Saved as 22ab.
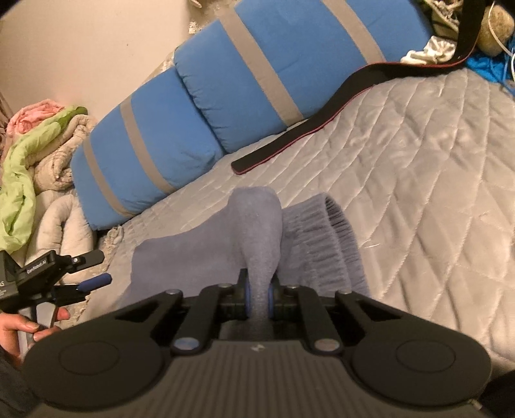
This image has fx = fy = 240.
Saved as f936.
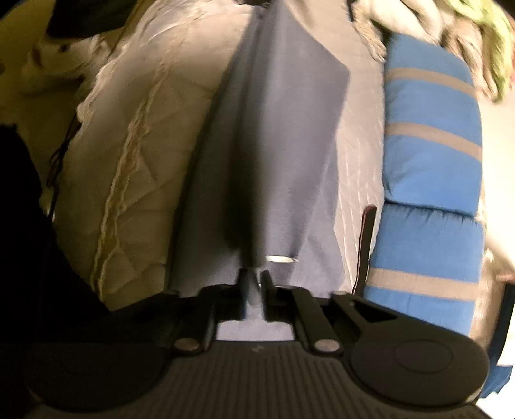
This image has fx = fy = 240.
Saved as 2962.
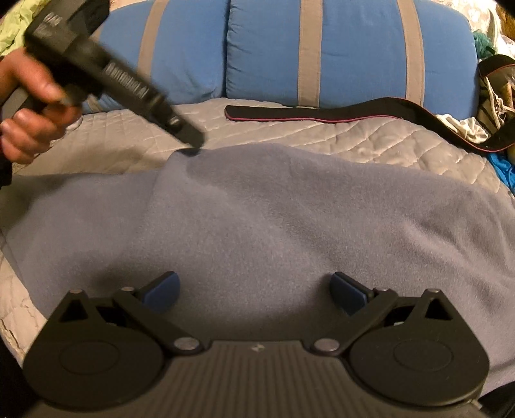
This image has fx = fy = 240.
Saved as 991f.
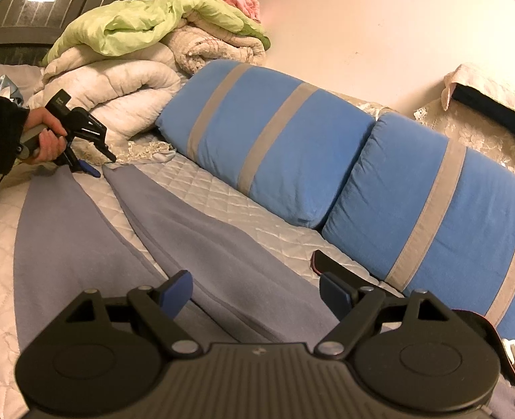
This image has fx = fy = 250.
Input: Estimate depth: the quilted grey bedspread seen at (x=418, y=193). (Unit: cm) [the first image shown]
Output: 18.3
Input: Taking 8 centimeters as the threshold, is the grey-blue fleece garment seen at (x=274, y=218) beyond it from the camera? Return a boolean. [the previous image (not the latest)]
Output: True
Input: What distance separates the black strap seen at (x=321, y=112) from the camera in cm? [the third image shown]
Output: 39.5
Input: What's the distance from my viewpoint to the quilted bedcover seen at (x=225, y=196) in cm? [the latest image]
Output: 55.5
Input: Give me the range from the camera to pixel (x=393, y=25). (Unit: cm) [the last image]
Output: 62.5
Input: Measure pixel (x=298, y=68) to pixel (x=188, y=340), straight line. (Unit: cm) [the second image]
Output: 24.9
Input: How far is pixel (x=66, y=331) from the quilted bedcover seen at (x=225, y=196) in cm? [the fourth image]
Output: 51.0
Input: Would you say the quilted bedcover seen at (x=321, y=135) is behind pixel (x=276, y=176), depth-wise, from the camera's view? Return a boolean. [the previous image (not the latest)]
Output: True
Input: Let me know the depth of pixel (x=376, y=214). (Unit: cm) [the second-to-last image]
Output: 16.7
